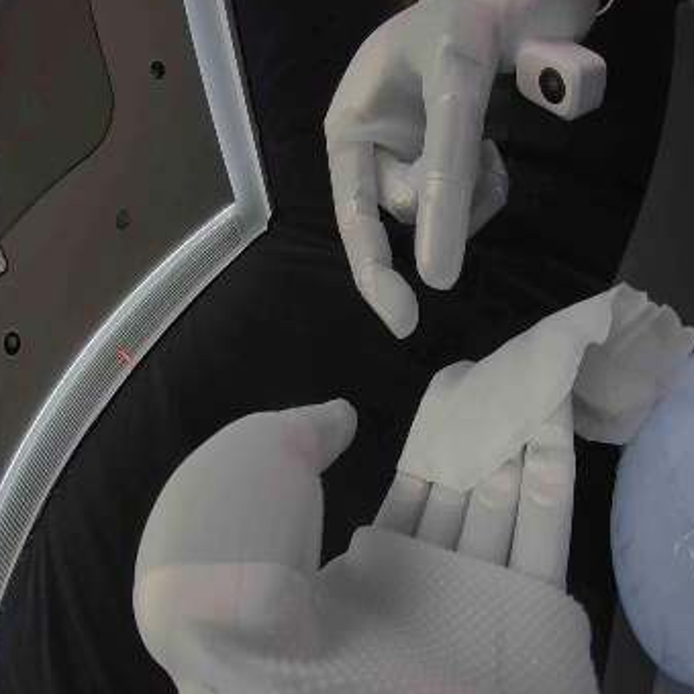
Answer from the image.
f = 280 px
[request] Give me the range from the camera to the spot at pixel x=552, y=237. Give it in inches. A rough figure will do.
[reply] Maybe 31 in.
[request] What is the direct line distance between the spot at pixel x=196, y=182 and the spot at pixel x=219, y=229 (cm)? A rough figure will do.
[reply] ~22 cm
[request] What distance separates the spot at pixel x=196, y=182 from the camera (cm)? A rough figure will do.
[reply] 115 cm from the camera.
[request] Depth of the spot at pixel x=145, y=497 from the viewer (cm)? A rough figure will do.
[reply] It's about 71 cm away.
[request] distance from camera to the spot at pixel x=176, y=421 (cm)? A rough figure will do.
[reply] Somewhere near 85 cm.
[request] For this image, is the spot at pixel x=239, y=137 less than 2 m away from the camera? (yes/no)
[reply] yes
